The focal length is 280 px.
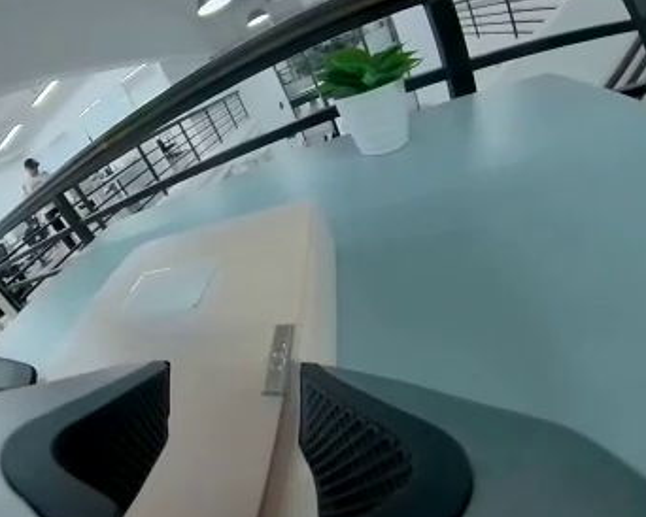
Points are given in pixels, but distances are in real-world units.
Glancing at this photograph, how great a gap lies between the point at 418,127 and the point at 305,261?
38.6 centimetres

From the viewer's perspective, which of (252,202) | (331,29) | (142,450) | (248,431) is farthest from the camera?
(331,29)

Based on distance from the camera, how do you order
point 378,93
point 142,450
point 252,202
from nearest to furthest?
point 142,450 < point 378,93 < point 252,202

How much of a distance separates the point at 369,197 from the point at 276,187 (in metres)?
0.183

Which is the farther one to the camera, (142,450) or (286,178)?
(286,178)

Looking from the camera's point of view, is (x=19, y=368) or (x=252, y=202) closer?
(x=19, y=368)

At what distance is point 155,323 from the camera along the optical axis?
175 mm

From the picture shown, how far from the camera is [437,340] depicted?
0.177m

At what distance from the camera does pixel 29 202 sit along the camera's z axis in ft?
2.476

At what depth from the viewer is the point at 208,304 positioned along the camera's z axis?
17.6 centimetres

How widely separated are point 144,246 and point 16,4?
3326 mm

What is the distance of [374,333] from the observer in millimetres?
195

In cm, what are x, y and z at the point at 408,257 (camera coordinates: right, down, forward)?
(7.0, 0.0, 24.1)

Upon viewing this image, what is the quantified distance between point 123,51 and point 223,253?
165.78 inches

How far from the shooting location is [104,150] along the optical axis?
648mm

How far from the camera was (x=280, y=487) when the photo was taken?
93mm

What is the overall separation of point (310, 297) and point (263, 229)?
0.092 meters

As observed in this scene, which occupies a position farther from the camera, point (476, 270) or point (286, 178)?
point (286, 178)

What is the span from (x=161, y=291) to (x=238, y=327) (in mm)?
101

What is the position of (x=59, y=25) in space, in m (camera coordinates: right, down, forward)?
(-2.505, -2.422, 1.462)

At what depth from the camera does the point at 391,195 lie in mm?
323

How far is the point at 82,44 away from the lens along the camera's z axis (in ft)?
5.983

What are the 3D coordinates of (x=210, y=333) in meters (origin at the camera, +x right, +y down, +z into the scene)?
(-0.063, 0.045, 0.155)
